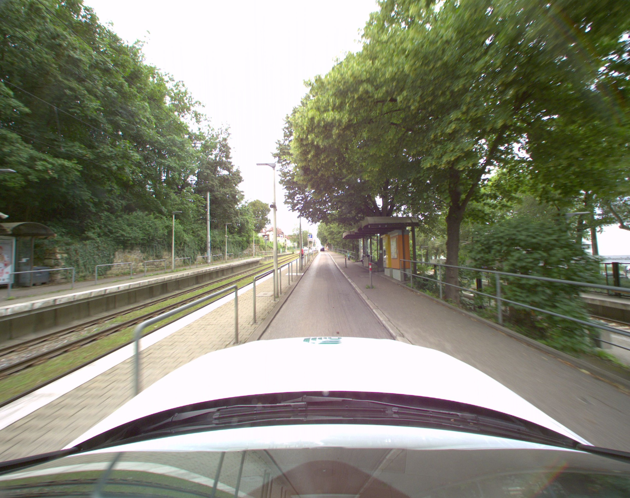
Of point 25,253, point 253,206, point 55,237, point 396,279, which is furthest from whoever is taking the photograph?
point 253,206

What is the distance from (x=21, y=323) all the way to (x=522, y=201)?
1639 cm

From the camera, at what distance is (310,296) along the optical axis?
7562 mm

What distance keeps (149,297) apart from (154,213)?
28.7 feet

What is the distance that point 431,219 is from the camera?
45.3 feet

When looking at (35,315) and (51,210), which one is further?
(51,210)

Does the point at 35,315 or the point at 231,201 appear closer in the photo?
the point at 35,315

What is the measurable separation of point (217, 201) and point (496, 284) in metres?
29.4

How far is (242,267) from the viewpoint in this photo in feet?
93.6

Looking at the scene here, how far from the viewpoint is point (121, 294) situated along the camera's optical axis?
11.3 meters

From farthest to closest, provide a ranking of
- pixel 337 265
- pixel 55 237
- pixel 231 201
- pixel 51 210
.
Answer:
pixel 231 201
pixel 337 265
pixel 51 210
pixel 55 237

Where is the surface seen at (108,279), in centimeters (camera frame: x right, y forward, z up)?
(-1180, 1316, -176)

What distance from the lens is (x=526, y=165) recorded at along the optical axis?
190 inches

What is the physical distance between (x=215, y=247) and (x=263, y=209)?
36973 millimetres

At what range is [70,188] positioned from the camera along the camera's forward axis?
1124 centimetres

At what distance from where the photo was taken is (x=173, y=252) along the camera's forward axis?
792 inches

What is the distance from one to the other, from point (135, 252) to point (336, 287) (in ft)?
49.4

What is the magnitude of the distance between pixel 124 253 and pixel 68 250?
3.34 metres

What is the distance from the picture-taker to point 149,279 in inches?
514

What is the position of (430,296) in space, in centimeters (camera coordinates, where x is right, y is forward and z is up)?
(303, 644, -132)

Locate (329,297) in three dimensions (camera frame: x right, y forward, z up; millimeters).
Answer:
(303, 7345, -1534)

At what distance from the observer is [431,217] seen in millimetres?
14013

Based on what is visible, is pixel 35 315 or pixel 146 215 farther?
pixel 146 215
